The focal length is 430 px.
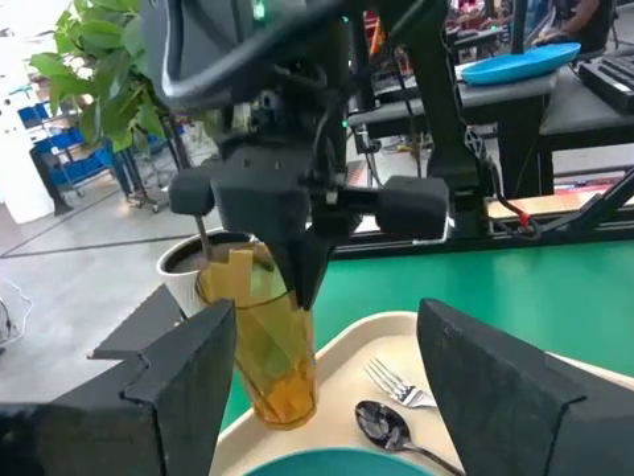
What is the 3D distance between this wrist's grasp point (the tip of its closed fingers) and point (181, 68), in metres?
0.145

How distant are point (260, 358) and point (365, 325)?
0.223m

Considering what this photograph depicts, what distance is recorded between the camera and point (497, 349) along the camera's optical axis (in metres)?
0.078

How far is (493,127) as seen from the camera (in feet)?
3.175

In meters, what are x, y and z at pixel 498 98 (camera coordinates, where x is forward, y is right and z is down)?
(0.932, 0.383, -0.295)

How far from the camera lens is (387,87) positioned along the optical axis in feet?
3.649

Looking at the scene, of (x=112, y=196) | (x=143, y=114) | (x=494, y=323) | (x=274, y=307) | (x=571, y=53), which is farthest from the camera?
(x=112, y=196)

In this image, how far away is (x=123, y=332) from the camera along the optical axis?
7.916 ft

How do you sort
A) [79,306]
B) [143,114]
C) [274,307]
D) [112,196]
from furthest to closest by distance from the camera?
[112,196]
[79,306]
[143,114]
[274,307]

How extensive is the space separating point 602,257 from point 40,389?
248.9 cm

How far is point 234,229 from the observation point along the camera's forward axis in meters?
0.233

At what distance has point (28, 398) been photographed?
204.7 centimetres

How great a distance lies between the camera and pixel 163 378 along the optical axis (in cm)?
6.3

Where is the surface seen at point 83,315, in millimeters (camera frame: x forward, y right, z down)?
(2735, -1555, 515)

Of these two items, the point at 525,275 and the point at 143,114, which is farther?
the point at 525,275

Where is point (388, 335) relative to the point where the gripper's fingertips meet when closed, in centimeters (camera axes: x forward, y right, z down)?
(41.1, 8.3, 9.7)

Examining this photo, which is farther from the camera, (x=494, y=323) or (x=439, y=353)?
(x=494, y=323)

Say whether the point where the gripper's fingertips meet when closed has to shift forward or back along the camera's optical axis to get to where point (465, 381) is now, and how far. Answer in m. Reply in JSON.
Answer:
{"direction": "back", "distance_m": 0.026}

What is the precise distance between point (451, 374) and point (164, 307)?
2.699 meters

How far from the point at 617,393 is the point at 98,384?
0.250ft

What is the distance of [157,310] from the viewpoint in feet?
8.400

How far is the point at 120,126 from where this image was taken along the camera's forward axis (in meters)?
0.399

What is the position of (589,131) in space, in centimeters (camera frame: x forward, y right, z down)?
(86.1, 52.7, -20.6)

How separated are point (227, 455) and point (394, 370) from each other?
0.193m

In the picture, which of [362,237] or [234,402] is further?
[362,237]

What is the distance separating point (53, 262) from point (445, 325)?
14.873 ft

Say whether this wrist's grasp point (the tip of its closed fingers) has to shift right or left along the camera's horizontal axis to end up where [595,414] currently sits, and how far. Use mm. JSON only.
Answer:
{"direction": "right", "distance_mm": 33}
